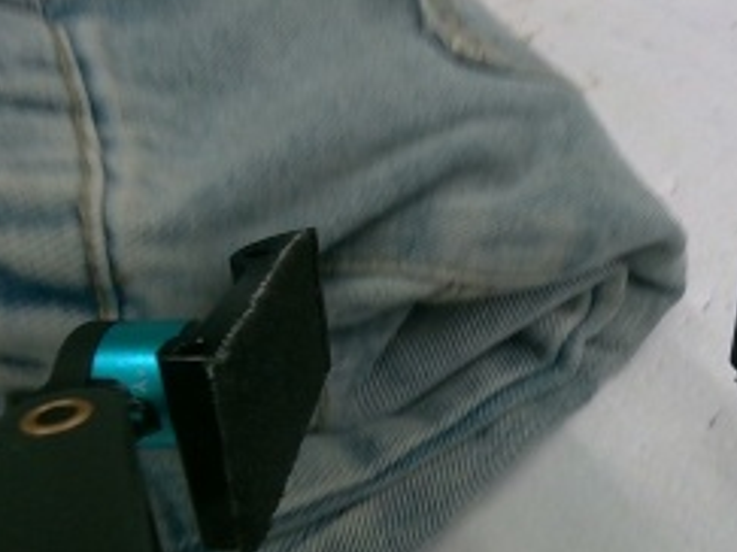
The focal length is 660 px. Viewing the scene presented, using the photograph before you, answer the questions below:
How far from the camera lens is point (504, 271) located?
4.52 inches

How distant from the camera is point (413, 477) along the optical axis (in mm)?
118

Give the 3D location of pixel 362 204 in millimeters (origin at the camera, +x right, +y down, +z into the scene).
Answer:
(-1, -12, 119)

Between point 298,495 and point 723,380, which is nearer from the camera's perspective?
point 298,495

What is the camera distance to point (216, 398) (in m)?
0.077

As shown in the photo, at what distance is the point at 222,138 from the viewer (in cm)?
13.2

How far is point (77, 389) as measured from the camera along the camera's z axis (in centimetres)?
8.0

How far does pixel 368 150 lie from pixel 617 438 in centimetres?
8.1

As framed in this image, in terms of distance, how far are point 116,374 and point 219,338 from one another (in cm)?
1.5

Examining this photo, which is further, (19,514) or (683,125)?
(683,125)

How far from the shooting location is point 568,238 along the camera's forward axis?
0.114 meters

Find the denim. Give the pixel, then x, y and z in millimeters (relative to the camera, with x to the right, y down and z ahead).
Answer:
(292, 141), at (-13, -24, 124)

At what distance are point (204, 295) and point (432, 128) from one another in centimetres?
5.2

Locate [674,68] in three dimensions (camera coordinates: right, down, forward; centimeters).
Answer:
(10.7, -7.3, 22.0)

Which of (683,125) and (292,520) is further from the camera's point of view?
(683,125)

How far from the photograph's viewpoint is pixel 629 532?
0.124 metres

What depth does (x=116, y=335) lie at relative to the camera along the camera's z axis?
9.0cm
